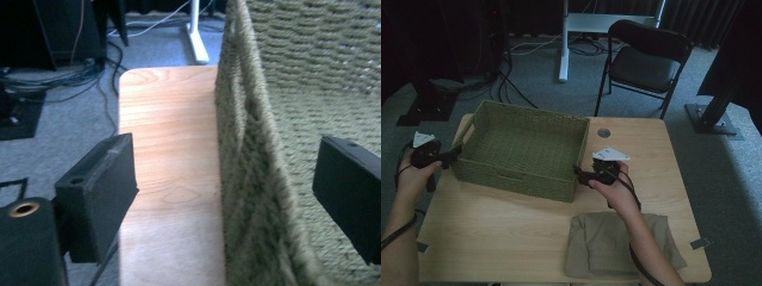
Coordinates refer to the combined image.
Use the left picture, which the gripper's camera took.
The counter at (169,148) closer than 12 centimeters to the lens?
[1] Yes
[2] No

[2] No

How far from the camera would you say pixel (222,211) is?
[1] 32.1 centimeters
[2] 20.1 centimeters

[2] 20.1 centimeters

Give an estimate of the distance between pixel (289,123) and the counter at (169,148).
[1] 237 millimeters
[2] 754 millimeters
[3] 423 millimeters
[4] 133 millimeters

[4] 133 millimeters

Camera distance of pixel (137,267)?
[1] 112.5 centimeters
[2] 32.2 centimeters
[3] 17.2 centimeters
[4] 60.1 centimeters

[3] 17.2 centimeters

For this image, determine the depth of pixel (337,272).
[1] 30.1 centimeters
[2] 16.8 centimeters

[2] 16.8 centimeters

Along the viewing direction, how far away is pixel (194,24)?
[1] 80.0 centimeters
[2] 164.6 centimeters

[2] 164.6 centimeters

